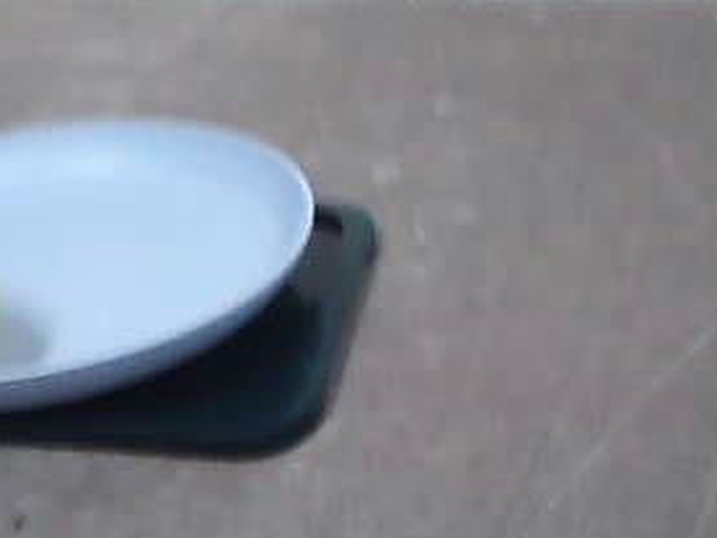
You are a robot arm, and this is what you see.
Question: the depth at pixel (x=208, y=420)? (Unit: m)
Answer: It's roughly 0.352 metres from the lens.

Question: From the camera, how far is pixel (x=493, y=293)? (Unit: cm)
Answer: Its depth is about 42.9 centimetres.

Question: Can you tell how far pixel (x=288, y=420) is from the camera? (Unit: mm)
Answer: 351 millimetres from the camera.

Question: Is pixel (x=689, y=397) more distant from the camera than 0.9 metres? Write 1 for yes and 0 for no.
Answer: 0

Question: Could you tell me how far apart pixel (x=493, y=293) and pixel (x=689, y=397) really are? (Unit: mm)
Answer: About 87 millimetres.

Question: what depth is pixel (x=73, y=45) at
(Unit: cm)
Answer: 70.0 centimetres from the camera.

